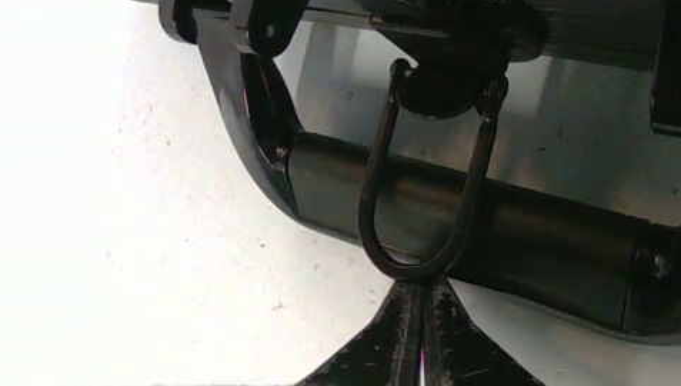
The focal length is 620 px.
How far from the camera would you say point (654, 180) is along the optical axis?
0.417 ft

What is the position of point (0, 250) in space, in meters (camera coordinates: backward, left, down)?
(-0.277, 0.141, 0.025)

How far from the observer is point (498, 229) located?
0.403 feet

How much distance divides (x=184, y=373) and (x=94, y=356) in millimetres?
47

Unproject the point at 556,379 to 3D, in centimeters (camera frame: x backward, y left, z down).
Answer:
(-13.4, -4.9, 4.3)

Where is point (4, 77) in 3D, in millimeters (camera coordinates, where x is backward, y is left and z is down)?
(-299, 148, -51)

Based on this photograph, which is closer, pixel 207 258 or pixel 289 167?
pixel 289 167

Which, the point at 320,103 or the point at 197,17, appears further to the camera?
the point at 320,103

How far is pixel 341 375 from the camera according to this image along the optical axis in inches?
3.36

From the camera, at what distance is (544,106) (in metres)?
0.146

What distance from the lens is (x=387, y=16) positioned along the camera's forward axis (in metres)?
0.109

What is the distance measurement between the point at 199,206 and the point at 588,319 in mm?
136

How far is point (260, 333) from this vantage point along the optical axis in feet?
0.613

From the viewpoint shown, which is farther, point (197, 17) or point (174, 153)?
point (174, 153)

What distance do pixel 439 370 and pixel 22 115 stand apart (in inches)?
10.03

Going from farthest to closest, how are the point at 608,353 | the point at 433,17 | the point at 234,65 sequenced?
the point at 234,65 > the point at 608,353 > the point at 433,17

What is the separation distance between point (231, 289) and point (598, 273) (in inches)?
4.72

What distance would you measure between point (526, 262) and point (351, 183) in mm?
47

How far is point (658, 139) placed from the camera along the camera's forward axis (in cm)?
12.8

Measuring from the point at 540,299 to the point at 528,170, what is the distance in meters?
0.036

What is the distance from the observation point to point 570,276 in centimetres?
11.4

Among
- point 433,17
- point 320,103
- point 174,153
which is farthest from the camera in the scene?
point 174,153

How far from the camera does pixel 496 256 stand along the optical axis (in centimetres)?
12.3
